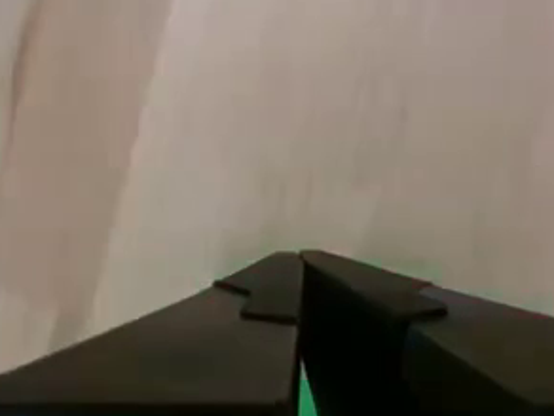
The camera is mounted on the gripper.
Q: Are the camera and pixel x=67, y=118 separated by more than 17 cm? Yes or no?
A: Yes.
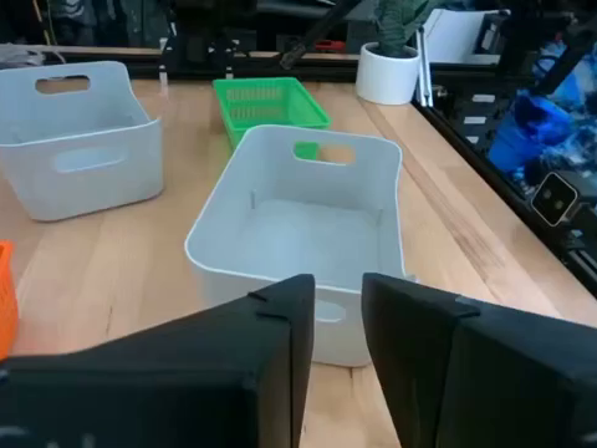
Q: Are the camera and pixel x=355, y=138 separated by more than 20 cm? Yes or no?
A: Yes.
